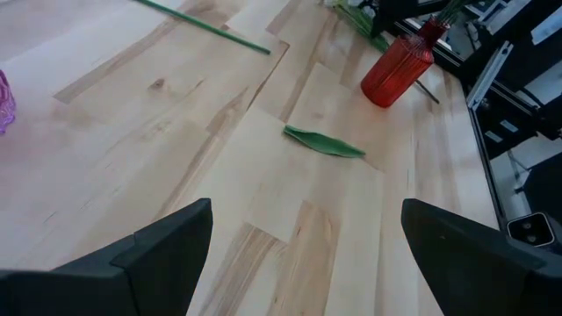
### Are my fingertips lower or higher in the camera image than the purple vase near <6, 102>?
The fingertips are lower in the camera image.

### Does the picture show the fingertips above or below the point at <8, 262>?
The fingertips appear above the point at <8, 262> in the picture.

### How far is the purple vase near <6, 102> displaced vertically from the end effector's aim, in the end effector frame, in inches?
1.1 inches up in the tool frame.

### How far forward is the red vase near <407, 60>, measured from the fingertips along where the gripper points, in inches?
11.5 inches along the approach axis.

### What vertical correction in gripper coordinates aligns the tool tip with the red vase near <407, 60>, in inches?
Move the gripper 2.1 inches up.

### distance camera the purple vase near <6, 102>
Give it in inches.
The depth is 7.5 inches.

